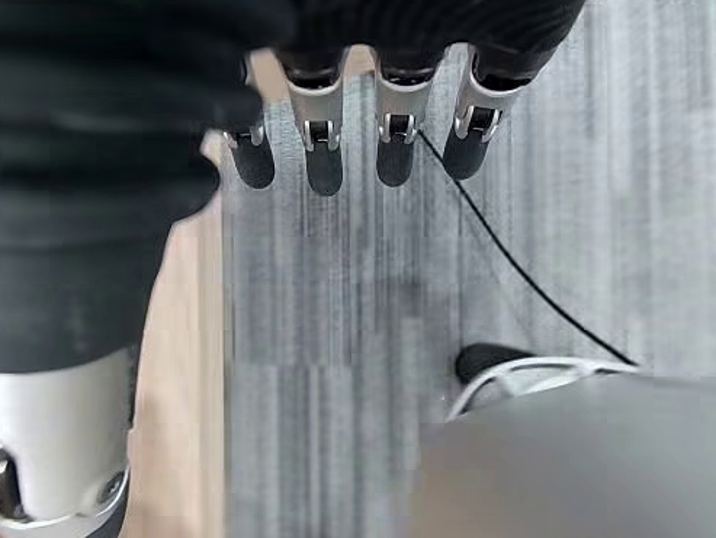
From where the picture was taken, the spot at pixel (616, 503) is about 11.8 cm away.
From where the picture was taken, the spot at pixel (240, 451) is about 66.7 cm away.
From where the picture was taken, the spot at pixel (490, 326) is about 61.8 cm away.
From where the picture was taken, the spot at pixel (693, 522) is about 10.7 cm away.
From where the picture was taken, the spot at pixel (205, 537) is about 59.7 cm away.
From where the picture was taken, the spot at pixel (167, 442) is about 60.5 cm away.
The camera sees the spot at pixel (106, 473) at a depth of 7.6 cm.
